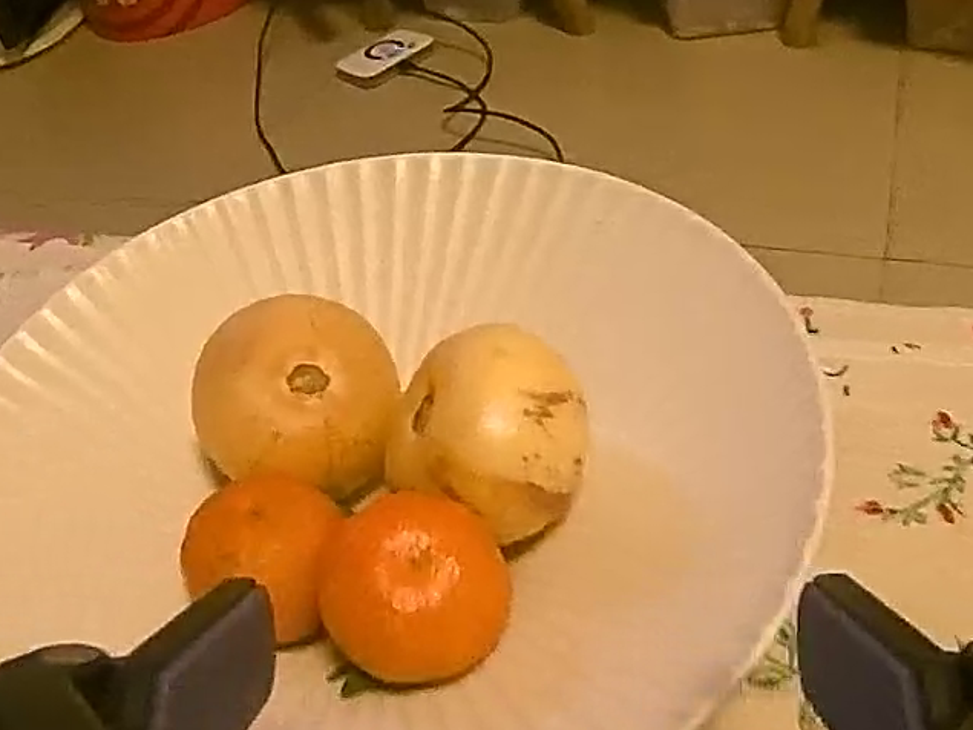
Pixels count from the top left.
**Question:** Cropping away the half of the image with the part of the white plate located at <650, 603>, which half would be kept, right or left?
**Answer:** Left.

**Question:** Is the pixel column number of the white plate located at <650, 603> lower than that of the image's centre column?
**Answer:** No.

